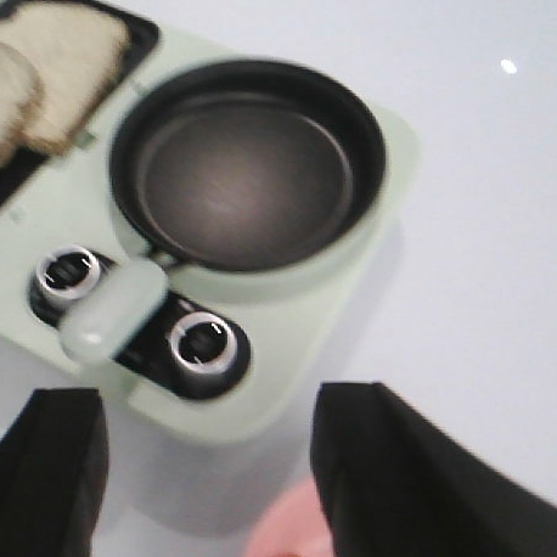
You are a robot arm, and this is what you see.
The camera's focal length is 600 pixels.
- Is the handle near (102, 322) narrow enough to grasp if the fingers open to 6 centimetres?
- Yes.
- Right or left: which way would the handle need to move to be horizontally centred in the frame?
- Right.
